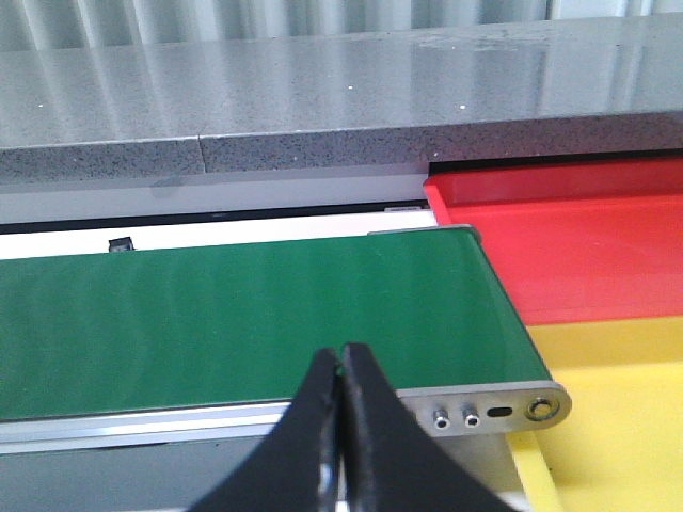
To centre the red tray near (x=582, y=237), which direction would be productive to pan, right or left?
right

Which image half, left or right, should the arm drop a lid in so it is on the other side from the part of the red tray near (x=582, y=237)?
left

